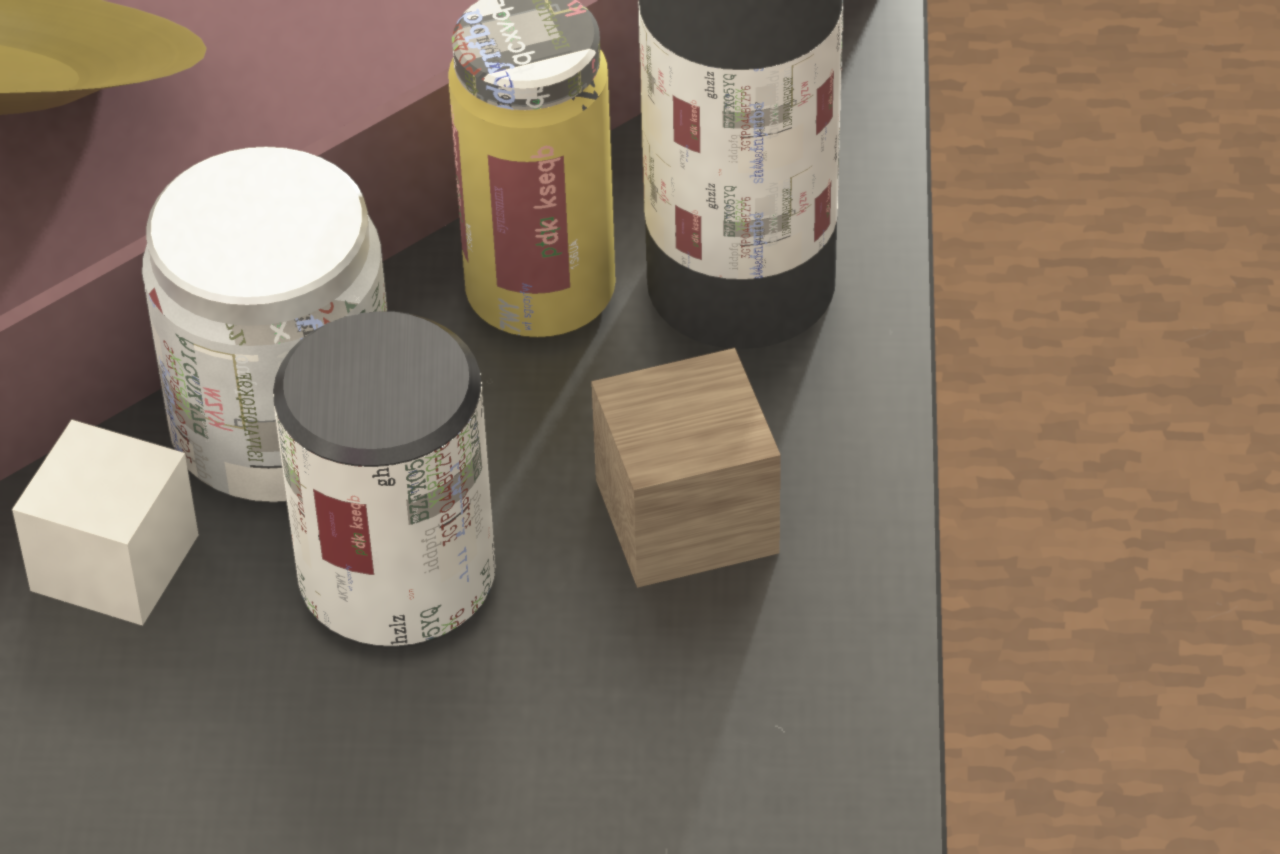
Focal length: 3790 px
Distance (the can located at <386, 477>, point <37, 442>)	0.20 metres
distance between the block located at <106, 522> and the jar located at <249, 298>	0.10 metres
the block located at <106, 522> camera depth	1.39 metres
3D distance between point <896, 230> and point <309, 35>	0.27 metres
